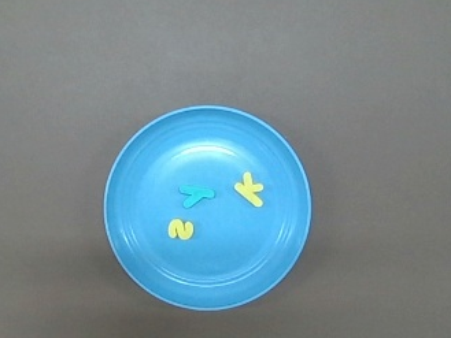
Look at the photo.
Query: Planning a pinch grasp on the blue plate at pixel (206, 195): how wide is it, in m?
Result: 0.196
Query: Depth of the blue plate at pixel (206, 195) from the viewer, in m?
Result: 0.523
